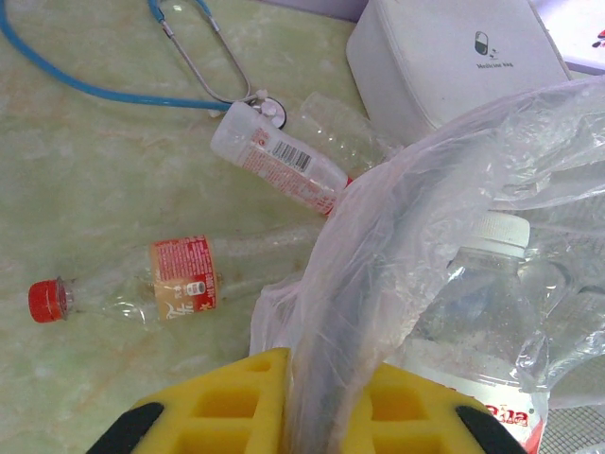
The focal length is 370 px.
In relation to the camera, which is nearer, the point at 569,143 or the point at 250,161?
the point at 569,143

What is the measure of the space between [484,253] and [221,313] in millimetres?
235

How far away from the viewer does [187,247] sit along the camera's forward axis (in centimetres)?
29.1

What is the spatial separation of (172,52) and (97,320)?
0.29 m

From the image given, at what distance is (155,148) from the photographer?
368 mm

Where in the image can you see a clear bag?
(425, 189)

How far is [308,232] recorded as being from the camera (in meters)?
0.39

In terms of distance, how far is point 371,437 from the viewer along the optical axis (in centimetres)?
5.5

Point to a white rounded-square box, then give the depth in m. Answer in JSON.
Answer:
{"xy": [444, 57], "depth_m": 0.410}

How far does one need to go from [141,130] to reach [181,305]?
189 mm

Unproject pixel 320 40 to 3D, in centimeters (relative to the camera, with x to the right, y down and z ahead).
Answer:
(2.4, -24.6, 48.7)

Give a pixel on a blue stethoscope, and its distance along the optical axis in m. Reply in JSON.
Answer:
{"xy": [95, 90], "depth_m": 0.358}

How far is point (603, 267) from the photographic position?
0.18 metres

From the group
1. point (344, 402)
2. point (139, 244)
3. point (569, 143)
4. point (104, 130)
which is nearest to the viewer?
point (344, 402)

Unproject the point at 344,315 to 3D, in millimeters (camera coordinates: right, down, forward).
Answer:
(8, 17, 70)

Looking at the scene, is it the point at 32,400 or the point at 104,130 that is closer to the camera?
the point at 32,400

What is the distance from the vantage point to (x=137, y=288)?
31.8cm

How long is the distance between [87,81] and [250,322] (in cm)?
28.9

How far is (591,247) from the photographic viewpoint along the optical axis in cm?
17.3

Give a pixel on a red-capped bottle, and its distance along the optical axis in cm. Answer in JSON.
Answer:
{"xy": [181, 278], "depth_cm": 28.0}

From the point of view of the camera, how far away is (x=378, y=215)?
7.8 cm
